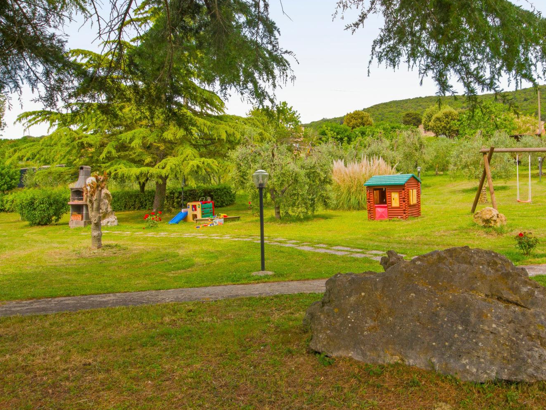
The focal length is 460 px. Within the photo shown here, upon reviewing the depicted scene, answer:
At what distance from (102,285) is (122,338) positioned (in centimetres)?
367

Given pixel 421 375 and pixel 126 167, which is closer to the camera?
pixel 421 375

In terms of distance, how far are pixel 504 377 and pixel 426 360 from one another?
54 cm

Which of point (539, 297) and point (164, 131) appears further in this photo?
point (164, 131)

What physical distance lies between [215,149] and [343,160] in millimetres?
6560

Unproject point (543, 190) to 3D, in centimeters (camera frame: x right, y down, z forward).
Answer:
(1408, -74, 2250)

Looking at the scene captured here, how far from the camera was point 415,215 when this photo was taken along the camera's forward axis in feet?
57.2

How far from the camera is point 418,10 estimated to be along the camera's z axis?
3.81m

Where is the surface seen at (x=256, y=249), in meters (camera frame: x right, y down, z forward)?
(-0.39, 1.10, 11.64)

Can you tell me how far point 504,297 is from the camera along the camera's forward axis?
3.30m

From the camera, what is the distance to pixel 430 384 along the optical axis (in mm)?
3178

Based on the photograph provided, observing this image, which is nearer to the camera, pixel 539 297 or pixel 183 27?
pixel 539 297

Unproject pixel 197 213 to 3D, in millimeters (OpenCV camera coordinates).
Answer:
(-3001, 337, 19237)

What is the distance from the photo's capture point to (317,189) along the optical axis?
58.0 feet

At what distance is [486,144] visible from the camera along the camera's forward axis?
25532mm

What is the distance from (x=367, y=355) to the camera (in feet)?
11.7

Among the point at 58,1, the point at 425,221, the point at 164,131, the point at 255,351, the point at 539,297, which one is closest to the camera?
the point at 539,297

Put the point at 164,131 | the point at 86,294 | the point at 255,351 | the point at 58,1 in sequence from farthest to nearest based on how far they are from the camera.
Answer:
the point at 164,131 → the point at 86,294 → the point at 58,1 → the point at 255,351

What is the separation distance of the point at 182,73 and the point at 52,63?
123cm

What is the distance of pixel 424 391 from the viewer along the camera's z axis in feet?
10.2

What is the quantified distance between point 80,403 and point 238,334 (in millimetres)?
1575

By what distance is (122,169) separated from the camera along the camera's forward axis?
66.8 ft

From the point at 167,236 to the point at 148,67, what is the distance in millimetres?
11152
